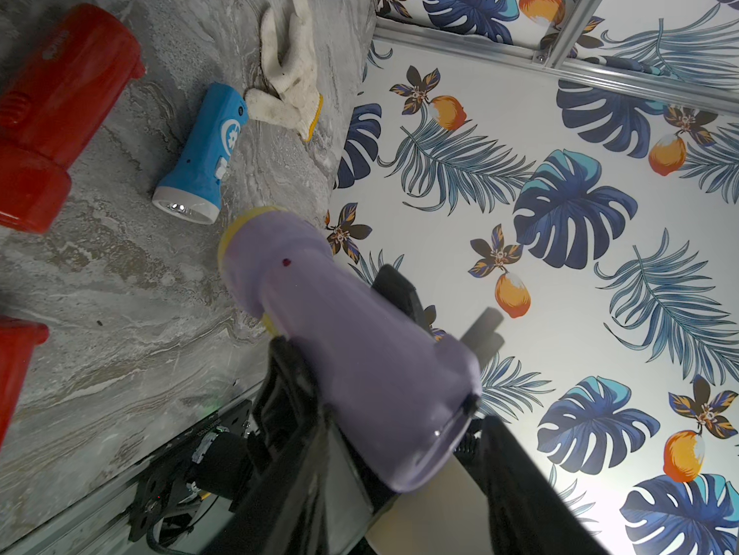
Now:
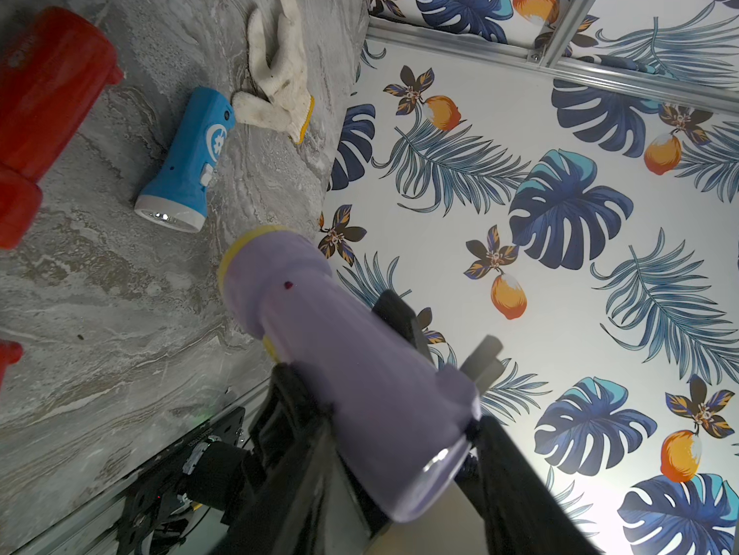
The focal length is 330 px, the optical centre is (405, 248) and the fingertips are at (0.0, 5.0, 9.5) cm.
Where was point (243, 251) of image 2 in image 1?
[243, 229]
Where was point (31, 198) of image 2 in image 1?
[61, 184]
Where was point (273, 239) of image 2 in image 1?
[273, 219]
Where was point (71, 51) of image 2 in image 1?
[99, 46]
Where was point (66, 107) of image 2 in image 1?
[94, 99]
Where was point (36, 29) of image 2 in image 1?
[68, 25]
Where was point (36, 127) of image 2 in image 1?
[67, 117]
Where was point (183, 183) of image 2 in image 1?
[199, 176]
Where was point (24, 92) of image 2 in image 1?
[57, 84]
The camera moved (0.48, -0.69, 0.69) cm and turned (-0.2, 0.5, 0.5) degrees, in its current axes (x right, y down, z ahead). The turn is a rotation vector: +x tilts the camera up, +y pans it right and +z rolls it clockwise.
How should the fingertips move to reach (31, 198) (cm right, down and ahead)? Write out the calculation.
In image 1: (61, 184)
Lens distortion: small
Corrected for the turn = (61, 184) rotated by (0.2, -0.5, -0.5) degrees = (54, 185)
Parallax in x = 54 - 31 = 23 px
Pixels from centre = 54 - 405 = -351 px
Depth = (focal length * move right - pixels from centre * move ahead) / parallax = (330 * 0.48 - (-351) * 0.69) / 23 = (158.4 - (-242.19)) / 23 = 400.59 / 23 = 17.4 cm
Right of the camera: about -19.8 cm
Down from the camera: about -2.4 cm
Offset = (right, down, depth) - fingertips = (-19.8, -2.4, 17.4) - (0.0, 5.0, 9.5) = (-19.8, -7.4, 7.9) cm
Between the fingers? no
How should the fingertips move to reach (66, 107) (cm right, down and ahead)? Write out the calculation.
In image 1: (94, 99)
Lens distortion: small
Corrected for the turn = (94, 99) rotated by (0.2, -0.5, -0.5) degrees = (87, 99)
Parallax in x = 87 - 66 = 21 px
Pixels from centre = 87 - 405 = -318 px
Depth = (focal length * move right - pixels from centre * move ahead) / parallax = (330 * 0.48 - (-318) * 0.69) / 21 = (158.4 - (-219.42)) / 21 = 377.82 / 21 = 18.0 cm
Right of the camera: about -18.5 cm
Down from the camera: about -7.2 cm
Offset = (right, down, depth) - fingertips = (-18.5, -7.2, 18.0) - (0.0, 5.0, 9.5) = (-18.5, -12.2, 8.5) cm
Between the fingers? no
